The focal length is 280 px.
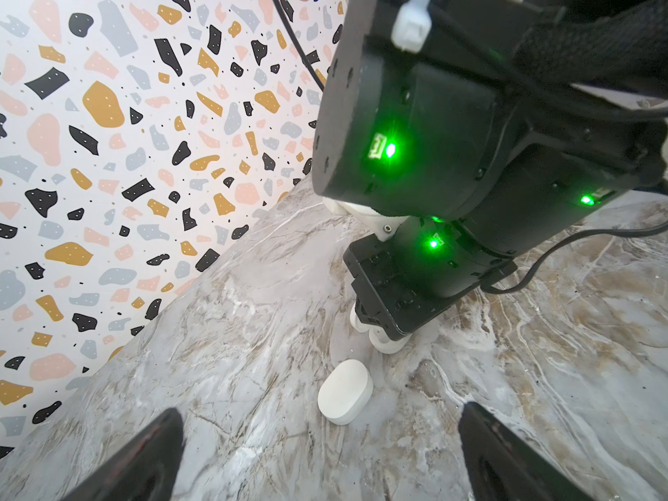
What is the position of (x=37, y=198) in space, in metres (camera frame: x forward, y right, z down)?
(0.444, -0.494, -0.082)

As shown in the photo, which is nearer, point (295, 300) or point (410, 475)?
point (410, 475)

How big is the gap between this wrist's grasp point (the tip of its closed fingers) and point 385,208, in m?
0.074

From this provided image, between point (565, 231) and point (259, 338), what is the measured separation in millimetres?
397

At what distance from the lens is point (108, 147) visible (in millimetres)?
494

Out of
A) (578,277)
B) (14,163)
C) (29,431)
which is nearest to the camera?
(578,277)

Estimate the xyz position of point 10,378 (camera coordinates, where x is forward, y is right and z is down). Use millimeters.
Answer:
(459, -580, 213)

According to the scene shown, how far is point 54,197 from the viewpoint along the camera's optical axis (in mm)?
457

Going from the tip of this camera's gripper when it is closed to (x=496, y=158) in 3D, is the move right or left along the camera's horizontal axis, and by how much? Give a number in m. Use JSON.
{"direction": "right", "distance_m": 0.059}

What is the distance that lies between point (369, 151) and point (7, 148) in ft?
2.043

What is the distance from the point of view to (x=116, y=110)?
1.616 ft

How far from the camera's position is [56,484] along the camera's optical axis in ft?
1.200

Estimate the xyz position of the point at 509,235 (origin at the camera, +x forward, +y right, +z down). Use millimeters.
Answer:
(132, 80, -6)

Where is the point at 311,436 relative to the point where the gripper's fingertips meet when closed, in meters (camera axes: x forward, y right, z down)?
(0.184, -0.018, 0.121)

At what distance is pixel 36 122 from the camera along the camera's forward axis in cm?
43.0

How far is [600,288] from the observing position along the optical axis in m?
0.266

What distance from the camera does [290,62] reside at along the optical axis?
68.3cm

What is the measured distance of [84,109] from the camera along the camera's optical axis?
46.5 centimetres

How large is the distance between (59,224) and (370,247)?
0.578 meters

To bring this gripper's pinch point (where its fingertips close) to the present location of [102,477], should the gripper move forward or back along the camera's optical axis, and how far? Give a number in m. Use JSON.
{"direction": "back", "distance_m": 0.030}

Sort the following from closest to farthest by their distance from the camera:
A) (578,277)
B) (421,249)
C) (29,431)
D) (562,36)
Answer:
(562,36) < (421,249) < (578,277) < (29,431)

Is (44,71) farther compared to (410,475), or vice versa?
(44,71)

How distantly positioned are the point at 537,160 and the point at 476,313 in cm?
22.1

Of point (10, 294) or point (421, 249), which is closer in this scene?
point (421, 249)

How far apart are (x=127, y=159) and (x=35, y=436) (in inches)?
19.64

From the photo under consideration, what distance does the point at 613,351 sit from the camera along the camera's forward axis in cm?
23.0

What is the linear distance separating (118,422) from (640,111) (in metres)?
0.604
